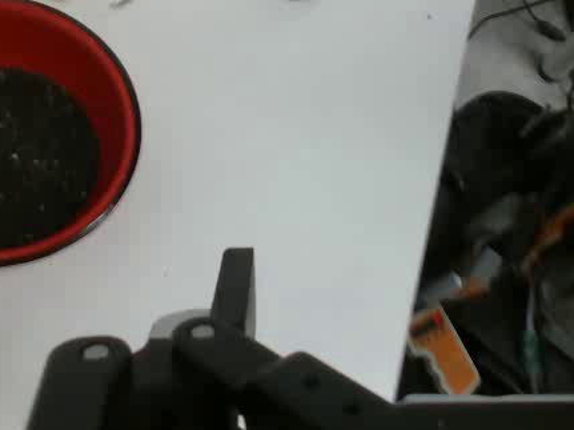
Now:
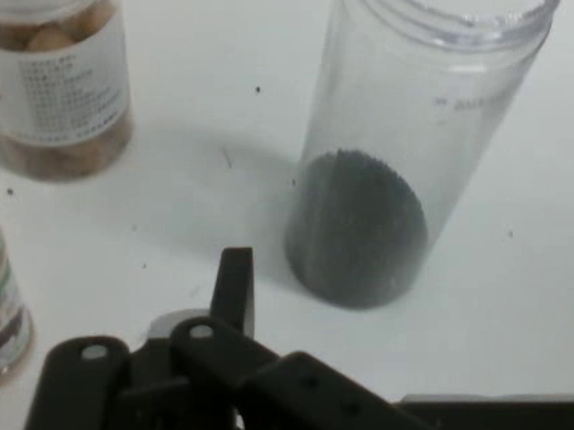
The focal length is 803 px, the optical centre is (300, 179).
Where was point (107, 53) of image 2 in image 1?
out of view
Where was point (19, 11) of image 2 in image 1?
out of view
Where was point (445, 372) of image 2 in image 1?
[330, 45]
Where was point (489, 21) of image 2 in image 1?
out of view
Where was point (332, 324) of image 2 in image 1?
[267, 6]
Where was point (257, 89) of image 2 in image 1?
out of view
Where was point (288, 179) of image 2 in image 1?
out of view
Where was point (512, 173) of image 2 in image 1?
out of view
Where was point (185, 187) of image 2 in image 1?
out of view
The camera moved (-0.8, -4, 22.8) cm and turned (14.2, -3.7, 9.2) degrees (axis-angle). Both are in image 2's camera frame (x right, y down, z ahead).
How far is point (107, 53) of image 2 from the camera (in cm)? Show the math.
Match in image 1: out of view, so can't triangulate
Depth by eye ≈ 32.2 cm
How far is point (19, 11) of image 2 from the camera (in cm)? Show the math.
Match in image 1: out of view, so can't triangulate
Depth by eye ≈ 28.2 cm
